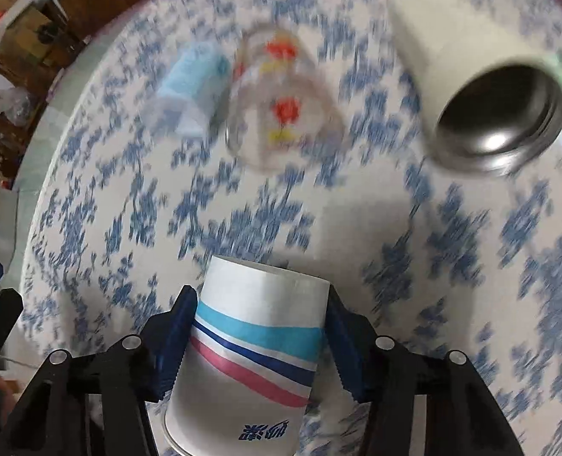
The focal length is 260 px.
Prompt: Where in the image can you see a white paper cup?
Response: (246, 369)

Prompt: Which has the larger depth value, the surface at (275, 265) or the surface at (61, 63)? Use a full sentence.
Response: Of the surface at (275, 265) and the surface at (61, 63), the more distant from the viewpoint is the surface at (61, 63).

